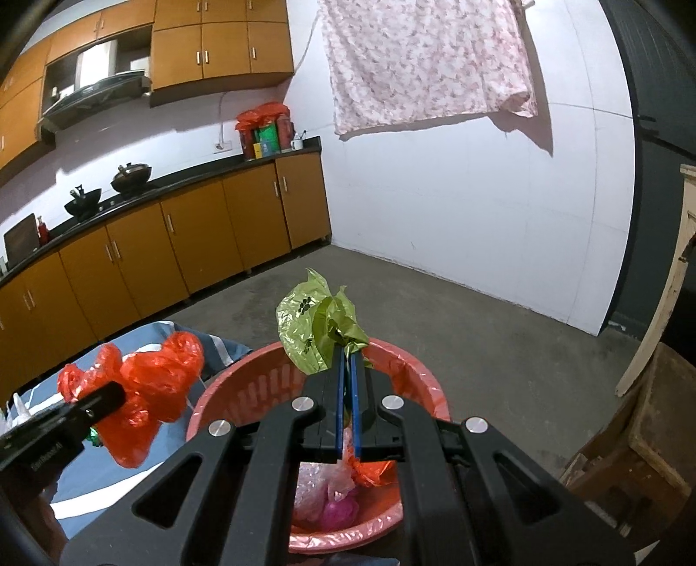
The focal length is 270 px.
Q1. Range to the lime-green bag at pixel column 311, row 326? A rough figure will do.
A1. about 115 mm

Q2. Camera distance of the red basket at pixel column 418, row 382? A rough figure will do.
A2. about 282 mm

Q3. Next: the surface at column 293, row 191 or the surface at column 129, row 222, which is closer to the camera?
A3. the surface at column 129, row 222

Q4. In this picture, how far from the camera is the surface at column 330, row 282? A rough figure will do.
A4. about 1614 mm

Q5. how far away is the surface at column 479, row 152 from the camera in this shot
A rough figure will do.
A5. about 986 mm

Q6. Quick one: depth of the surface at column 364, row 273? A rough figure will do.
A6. about 1659 mm

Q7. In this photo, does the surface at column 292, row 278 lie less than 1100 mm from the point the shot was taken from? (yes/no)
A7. no

